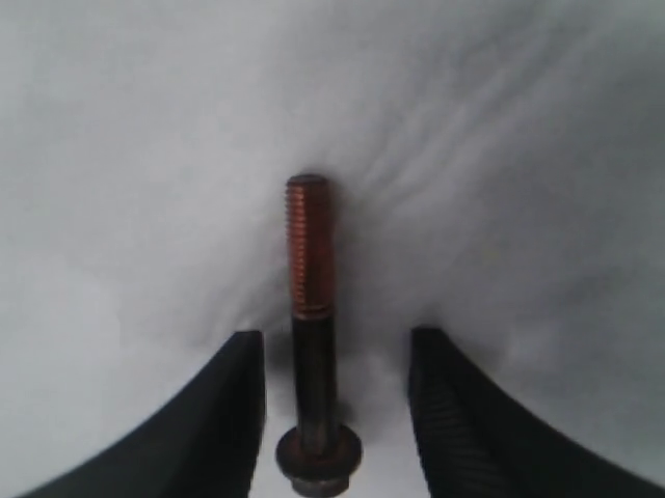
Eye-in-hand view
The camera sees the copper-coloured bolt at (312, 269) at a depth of 108 millimeters.
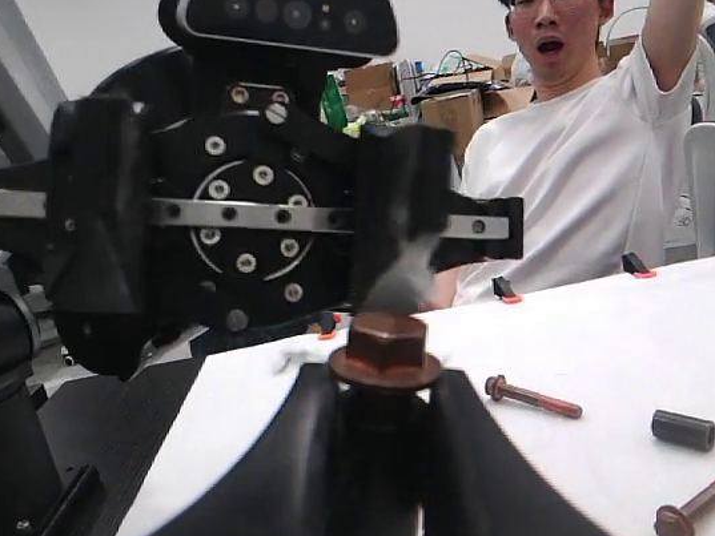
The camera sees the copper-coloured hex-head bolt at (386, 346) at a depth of 108 millimeters.
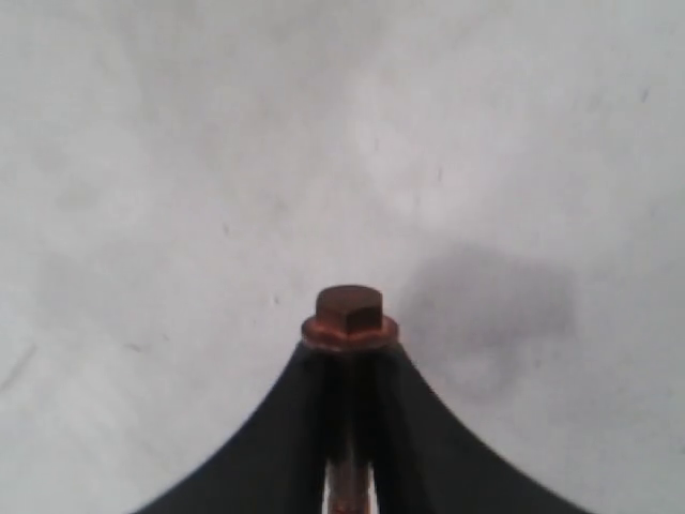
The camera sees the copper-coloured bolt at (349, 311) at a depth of 100 millimeters.
